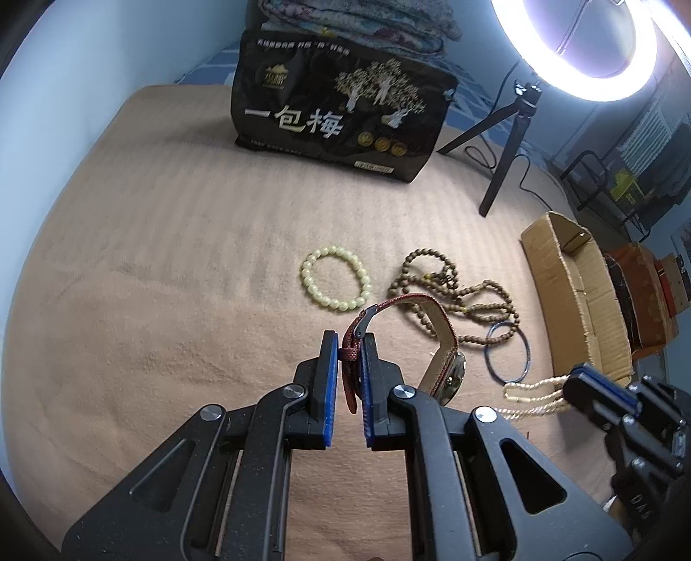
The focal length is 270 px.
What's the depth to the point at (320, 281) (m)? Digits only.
0.224

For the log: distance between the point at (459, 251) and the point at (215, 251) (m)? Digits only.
0.252

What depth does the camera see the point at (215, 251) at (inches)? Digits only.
8.3

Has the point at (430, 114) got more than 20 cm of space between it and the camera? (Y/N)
Y

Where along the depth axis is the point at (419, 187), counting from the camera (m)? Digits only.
0.319

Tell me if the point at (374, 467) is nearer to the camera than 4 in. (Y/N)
N

